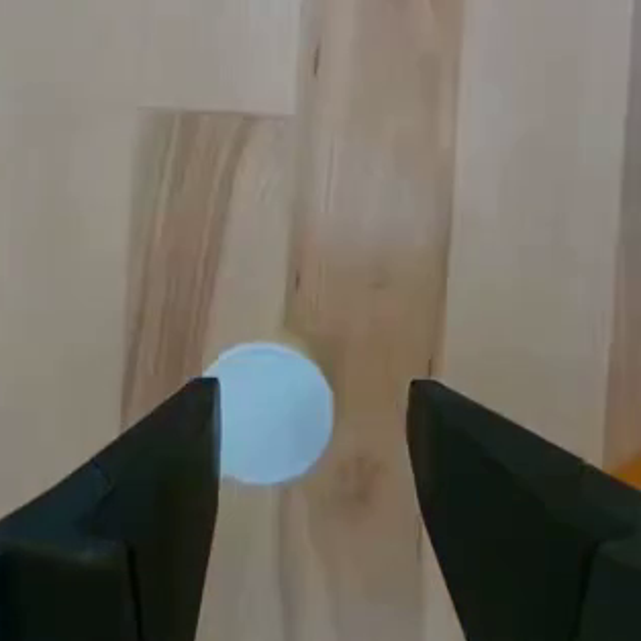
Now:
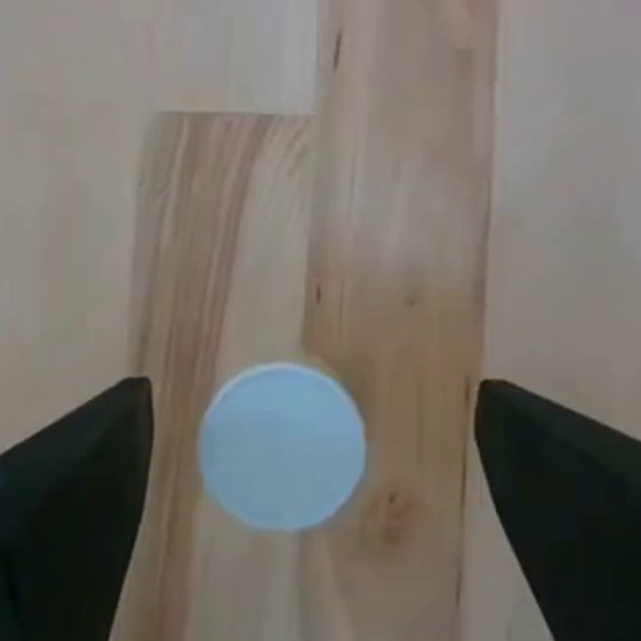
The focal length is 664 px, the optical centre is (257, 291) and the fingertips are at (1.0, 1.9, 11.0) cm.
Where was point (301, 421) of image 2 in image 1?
[277, 396]
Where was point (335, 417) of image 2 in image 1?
[307, 392]
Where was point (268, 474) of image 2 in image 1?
[249, 440]
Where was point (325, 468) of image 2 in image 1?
[296, 439]
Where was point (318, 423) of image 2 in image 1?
[293, 398]
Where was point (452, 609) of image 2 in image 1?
[413, 563]
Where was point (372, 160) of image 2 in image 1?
[347, 157]
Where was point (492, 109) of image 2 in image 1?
[457, 110]
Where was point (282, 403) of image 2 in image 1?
[262, 379]
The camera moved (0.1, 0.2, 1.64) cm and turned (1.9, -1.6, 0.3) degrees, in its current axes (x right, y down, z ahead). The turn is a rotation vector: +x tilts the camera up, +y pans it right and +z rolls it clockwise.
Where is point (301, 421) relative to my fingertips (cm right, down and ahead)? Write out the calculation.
Same point in image 1: (277, 396)
Lens distortion: small
Without the rotation = (277, 396) rotated by (-1.9, 1.6, -0.3) degrees = (296, 419)
Parallax in x = 296 - 301 = -5 px, too small to triangulate
Depth by eye ≈ 10.3 cm
Right of the camera = (x - centre x) · depth / focal length = (301 - 257) · 10.3 / 664 = 0.7 cm
Down from the camera = (y - centre y) · depth / focal length = (421 - 291) · 10.3 / 664 = 2.0 cm
Offset = (right, down, depth) - fingertips = (0.7, 2.0, 10.3) - (1.0, 1.9, 11.0) = (-0.3, 0.1, -0.7) cm
Between the fingers? yes
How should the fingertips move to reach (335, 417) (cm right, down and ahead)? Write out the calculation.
Same point in image 1: (307, 392)
Lens distortion: small
Without the rotation = (307, 392) rotated by (-1.9, 1.6, -0.3) degrees = (327, 415)
Parallax in x = 327 - 335 = -8 px, too small to triangulate
Depth by eye ≈ 10.3 cm
Right of the camera = (x - centre x) · depth / focal length = (335 - 257) · 10.3 / 664 = 1.2 cm
Down from the camera = (y - centre y) · depth / focal length = (417 - 291) · 10.3 / 664 = 2.0 cm
Offset = (right, down, depth) - fingertips = (1.2, 2.0, 10.3) - (1.0, 1.9, 11.0) = (0.2, 0.1, -0.7) cm
Between the fingers? yes
